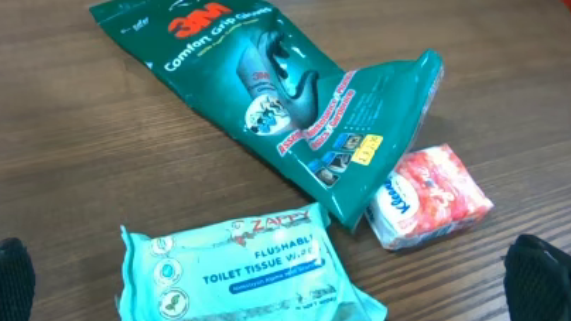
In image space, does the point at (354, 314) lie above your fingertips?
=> No.
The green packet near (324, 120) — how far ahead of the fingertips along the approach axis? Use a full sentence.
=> Projected onto the approach axis, the distance from the fingertips to the green packet near (324, 120) comes to 215mm.
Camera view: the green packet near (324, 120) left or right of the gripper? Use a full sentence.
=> Aligning the TCP with the green packet near (324, 120) requires a shift to the right.
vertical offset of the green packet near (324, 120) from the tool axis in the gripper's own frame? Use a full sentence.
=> The TCP, moving up or down in the gripper frame to center on the green packet near (324, 120), needs to go 84mm down.
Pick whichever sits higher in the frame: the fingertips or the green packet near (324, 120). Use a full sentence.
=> In the frame, the green packet near (324, 120) appears higher than the fingertips.
